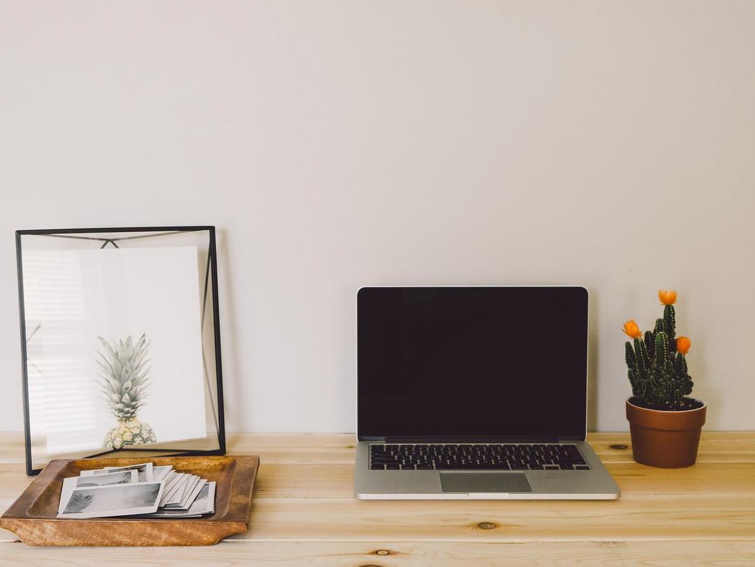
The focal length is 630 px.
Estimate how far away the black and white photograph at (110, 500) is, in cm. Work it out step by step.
Opposite edges: (64, 505), (161, 497)
Actual size ≈ 13.9 cm
Size in pixels = √((161 − 64)² + (505 − 497)²) = 97 px
Distance = focal length × actual size ÷ size in pixels = 630 × 13.9 ÷ 97 = 90.3 cm
